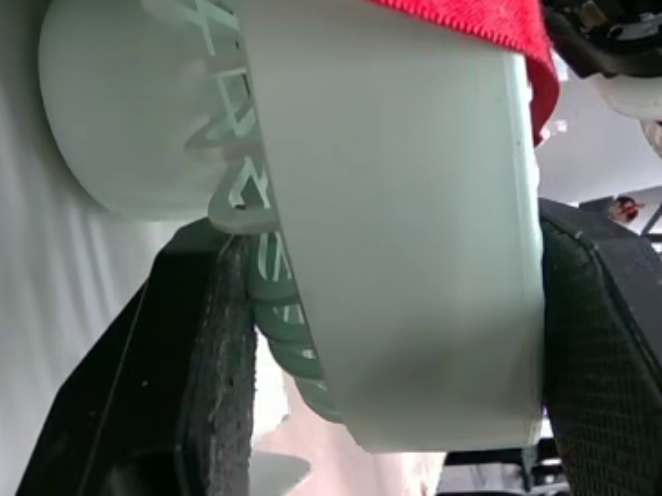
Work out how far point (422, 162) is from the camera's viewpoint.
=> 6.6 cm
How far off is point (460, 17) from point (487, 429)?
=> 4.8 cm
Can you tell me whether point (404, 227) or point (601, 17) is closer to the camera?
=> point (404, 227)
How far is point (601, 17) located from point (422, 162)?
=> 12.0 cm
